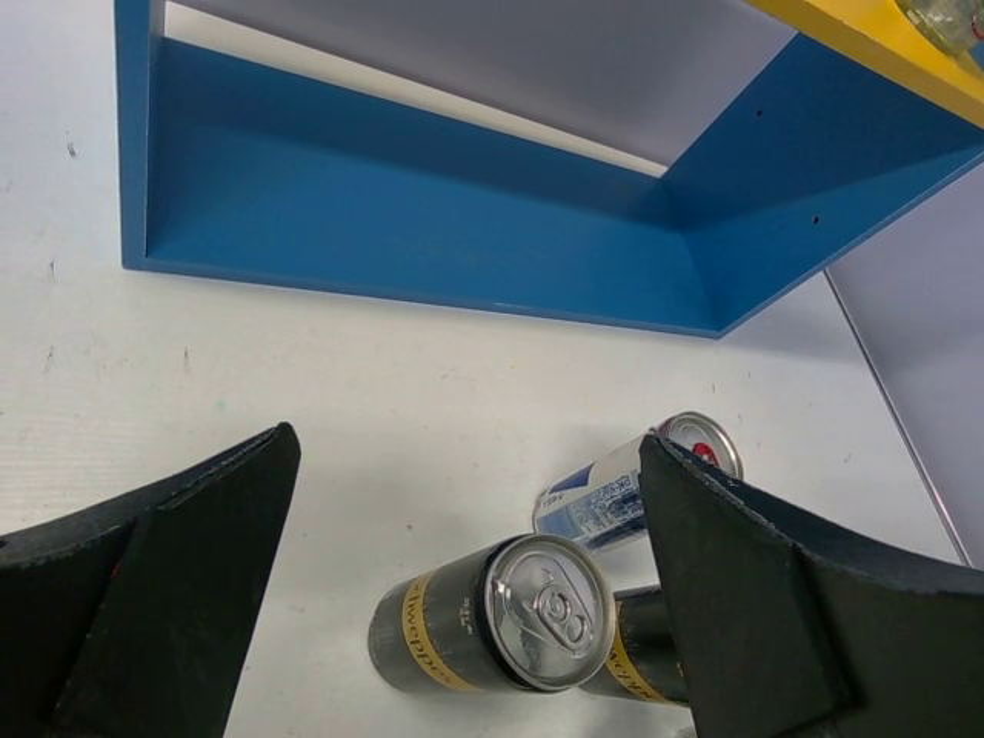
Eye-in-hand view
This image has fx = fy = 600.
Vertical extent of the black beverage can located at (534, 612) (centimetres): 14.6
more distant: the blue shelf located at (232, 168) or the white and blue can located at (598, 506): blue shelf
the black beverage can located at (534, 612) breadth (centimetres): 5.1
